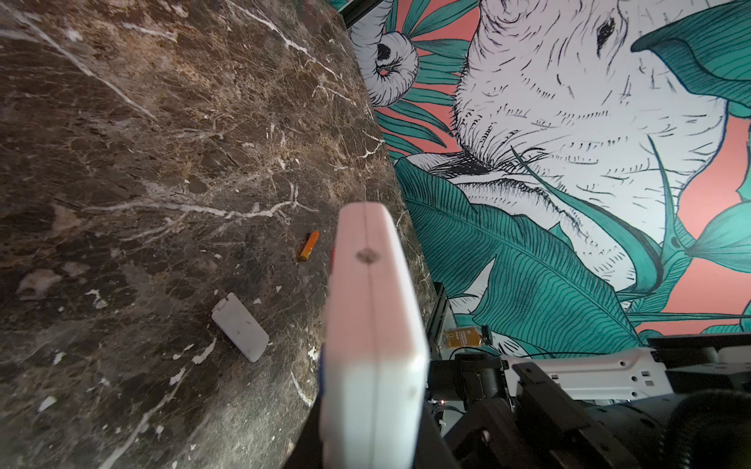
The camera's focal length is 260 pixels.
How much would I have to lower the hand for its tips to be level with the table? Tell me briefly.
The drop is 169 millimetres.
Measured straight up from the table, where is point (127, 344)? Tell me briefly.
It's 0 millimetres up.
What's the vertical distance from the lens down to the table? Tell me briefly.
The camera is at 228 millimetres.
